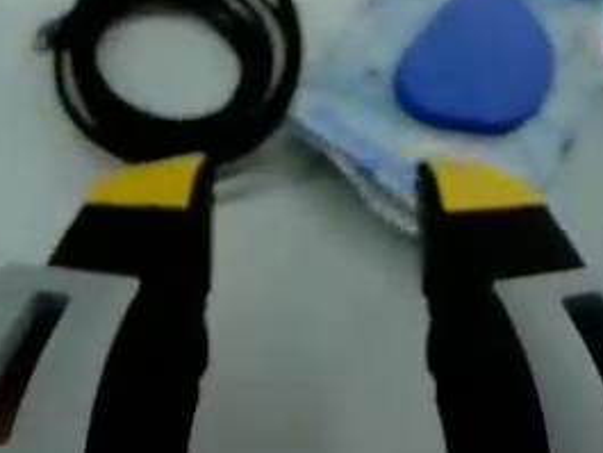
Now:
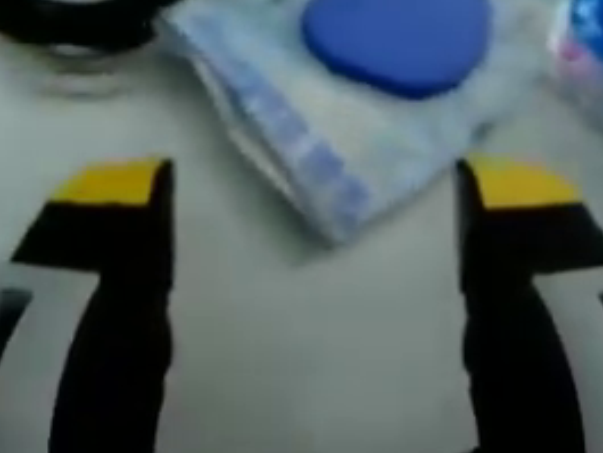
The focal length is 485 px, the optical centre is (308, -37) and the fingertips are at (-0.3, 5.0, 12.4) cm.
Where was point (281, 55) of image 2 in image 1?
[387, 124]
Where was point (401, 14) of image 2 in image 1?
[477, 61]
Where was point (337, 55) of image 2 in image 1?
[433, 111]
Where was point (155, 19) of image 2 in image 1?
[280, 121]
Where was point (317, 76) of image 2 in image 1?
[422, 134]
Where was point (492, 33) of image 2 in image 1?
[555, 57]
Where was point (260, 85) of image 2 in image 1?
[381, 155]
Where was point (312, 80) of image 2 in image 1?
[420, 139]
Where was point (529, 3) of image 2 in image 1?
[578, 22]
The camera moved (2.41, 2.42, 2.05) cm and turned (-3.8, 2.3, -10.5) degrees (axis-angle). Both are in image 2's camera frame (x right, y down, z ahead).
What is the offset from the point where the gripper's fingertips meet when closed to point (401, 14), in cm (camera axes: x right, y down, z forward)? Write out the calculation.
In image 1: (477, 61)
Lens distortion: too large to triangulate
Depth by eye ≈ 20.7 cm
Right of the camera = (x − centre x) × depth / focal length = (401 − 308) × 20.7 / 485 = 4.0 cm
Down from the camera = (y − centre y) × depth / focal length = (14 − (-37)) × 20.7 / 485 = 2.2 cm
Offset = (right, down, depth) − fingertips = (4.0, 2.2, 20.7) − (-0.3, 5.0, 12.4) = (4.3, -2.8, 8.3) cm
If I closed now, would that point be between the fingertips? no
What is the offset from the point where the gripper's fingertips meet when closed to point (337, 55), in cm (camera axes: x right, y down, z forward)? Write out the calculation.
In image 1: (433, 111)
Lens distortion: too large to triangulate
Depth by eye ≈ 18.3 cm
Right of the camera = (x − centre x) × depth / focal length = (337 − 308) × 18.3 / 485 = 1.1 cm
Down from the camera = (y − centre y) × depth / focal length = (55 − (-37)) × 18.3 / 485 = 3.5 cm
Offset = (right, down, depth) − fingertips = (1.1, 3.5, 18.3) − (-0.3, 5.0, 12.4) = (1.4, -1.5, 5.9) cm
If I closed now, would that point be between the fingertips? no
